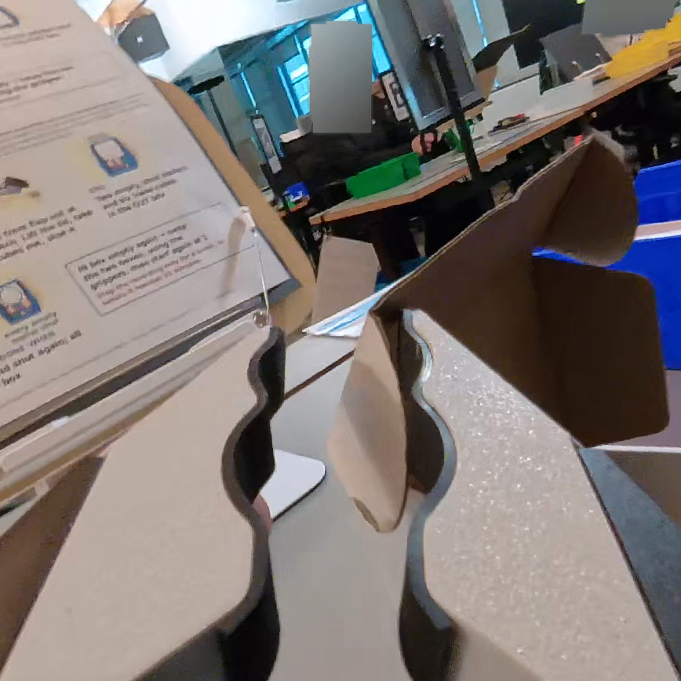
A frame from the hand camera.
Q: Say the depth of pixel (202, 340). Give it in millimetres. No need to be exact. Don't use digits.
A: four hundred twenty-one millimetres
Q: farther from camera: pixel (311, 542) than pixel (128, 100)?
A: no
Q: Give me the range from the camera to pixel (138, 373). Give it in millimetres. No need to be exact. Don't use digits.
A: four hundred millimetres
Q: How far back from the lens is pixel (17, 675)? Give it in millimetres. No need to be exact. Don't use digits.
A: sixty-two millimetres
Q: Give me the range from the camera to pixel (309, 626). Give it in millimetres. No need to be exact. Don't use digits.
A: three hundred thirty-eight millimetres
